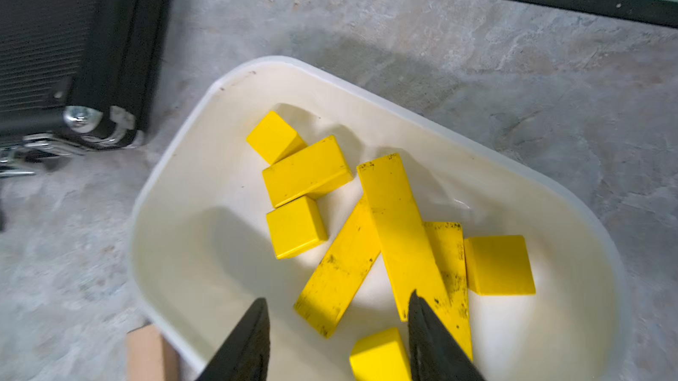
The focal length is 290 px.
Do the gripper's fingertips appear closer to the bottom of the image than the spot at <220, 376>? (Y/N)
N
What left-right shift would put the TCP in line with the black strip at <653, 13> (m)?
right: 0.249 metres
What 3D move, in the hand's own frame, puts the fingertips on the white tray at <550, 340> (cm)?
right: 11.1 centimetres / down: 5.9 centimetres / forward: 2.9 centimetres
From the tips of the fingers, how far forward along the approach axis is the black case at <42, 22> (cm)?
~21.5 centimetres
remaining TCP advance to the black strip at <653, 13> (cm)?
~18.4 centimetres
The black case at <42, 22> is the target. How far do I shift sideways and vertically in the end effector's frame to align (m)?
left: 0.264 metres / up: 0.068 metres
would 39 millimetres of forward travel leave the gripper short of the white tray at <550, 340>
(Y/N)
N
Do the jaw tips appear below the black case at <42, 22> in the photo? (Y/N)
Y
